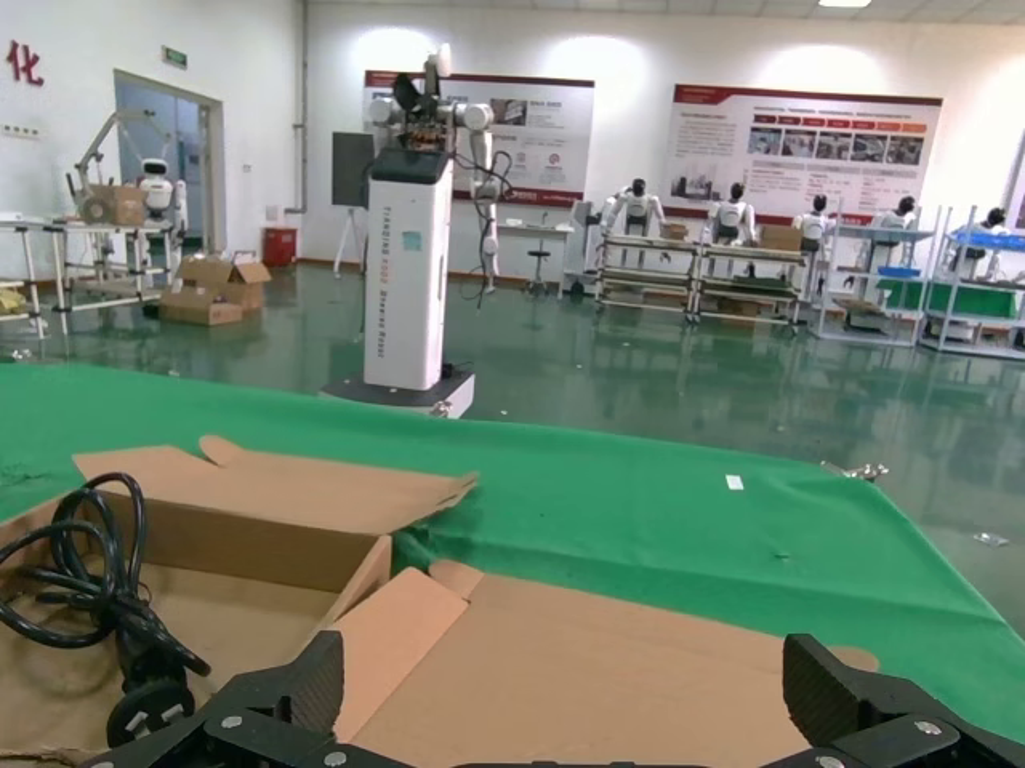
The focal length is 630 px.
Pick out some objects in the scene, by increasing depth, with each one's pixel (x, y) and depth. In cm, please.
1. black power cable: [152, 661], 33.9 cm
2. brown cardboard box: [455, 664], 37.1 cm
3. brown cardboard box: [249, 554], 45.6 cm
4. white robot: [420, 136], 256.5 cm
5. brown cardboard box: [120, 205], 443.0 cm
6. brown cardboard box: [244, 287], 503.4 cm
7. humanoid robot: [993, 223], 563.3 cm
8. humanoid robot: [814, 226], 594.1 cm
9. brown cardboard box: [774, 237], 608.2 cm
10. humanoid robot: [904, 216], 611.2 cm
11. humanoid robot: [732, 221], 619.9 cm
12. white robot: [639, 205], 624.1 cm
13. wall poster: [787, 148], 626.8 cm
14. brown cardboard box: [670, 231], 628.8 cm
15. wall poster: [545, 125], 651.4 cm
16. black stool: [535, 287], 679.6 cm
17. red box: [279, 244], 680.4 cm

